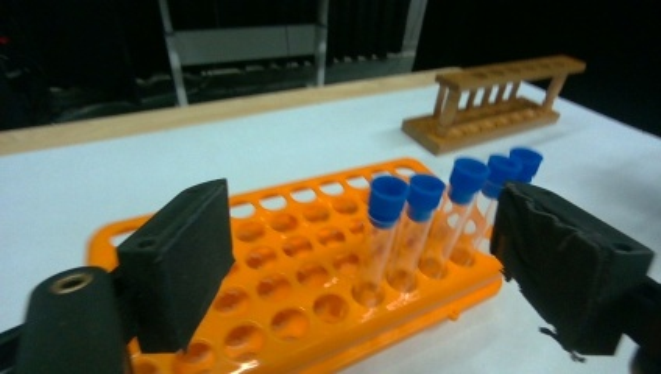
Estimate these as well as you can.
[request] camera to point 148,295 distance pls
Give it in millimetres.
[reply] 65 mm
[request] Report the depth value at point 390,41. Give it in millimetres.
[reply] 2635 mm
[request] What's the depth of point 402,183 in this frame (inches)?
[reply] 6 in
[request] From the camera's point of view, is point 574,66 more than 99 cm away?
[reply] No
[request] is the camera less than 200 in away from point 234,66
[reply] Yes
